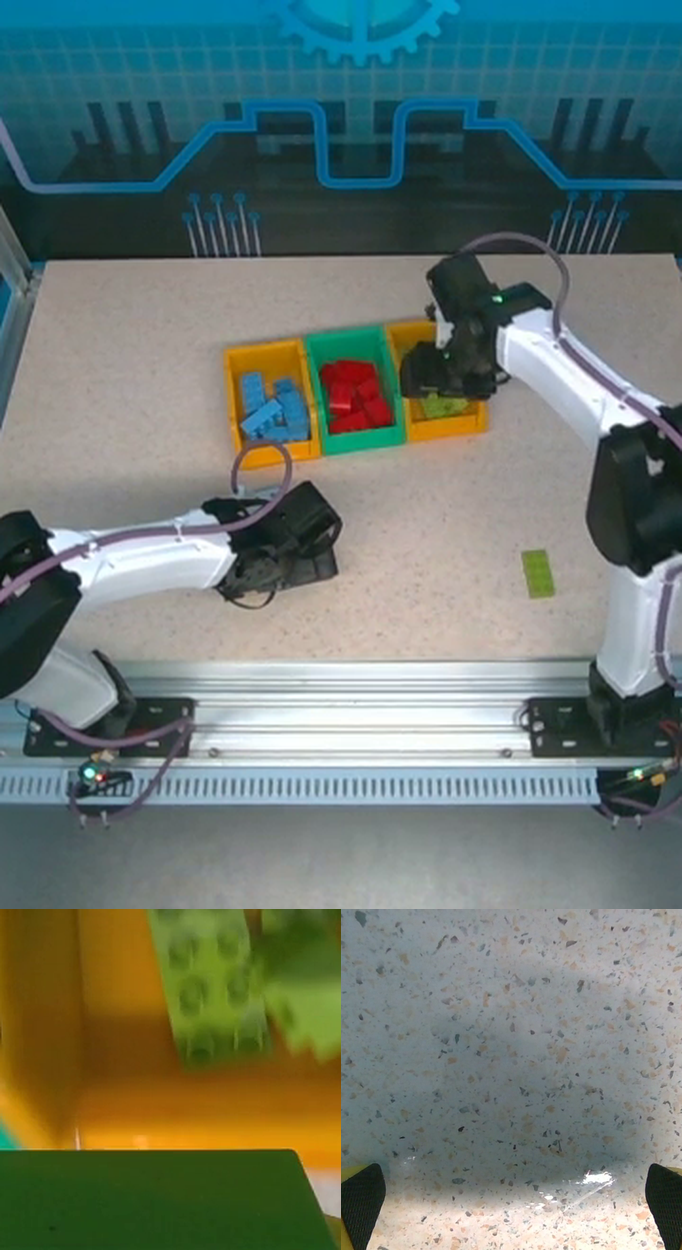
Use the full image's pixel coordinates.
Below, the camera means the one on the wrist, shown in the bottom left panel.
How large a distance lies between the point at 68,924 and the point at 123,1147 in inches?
3.03

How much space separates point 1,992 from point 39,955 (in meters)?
0.028

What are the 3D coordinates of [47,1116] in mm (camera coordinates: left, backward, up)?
(35, -148, -11)

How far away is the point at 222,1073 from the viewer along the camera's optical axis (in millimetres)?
198

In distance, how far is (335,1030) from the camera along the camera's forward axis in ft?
0.534

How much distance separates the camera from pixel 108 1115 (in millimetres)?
168

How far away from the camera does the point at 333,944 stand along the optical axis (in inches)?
6.47

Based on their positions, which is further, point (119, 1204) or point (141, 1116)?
point (141, 1116)

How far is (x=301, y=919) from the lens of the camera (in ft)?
0.575

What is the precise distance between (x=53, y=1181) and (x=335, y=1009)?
111mm

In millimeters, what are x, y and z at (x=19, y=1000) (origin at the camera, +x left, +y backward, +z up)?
(37, -127, 20)

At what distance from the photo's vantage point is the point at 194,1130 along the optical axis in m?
0.160

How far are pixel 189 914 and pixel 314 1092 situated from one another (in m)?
0.072

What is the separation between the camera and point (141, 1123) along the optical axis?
164 mm

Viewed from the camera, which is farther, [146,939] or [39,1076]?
[146,939]

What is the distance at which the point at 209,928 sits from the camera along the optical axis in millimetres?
177

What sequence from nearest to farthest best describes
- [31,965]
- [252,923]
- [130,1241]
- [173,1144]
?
[130,1241] < [31,965] < [173,1144] < [252,923]

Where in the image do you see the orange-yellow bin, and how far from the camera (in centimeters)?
[19,1050], 12.7 centimeters

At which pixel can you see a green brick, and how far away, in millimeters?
(92, 1219), 74 millimeters
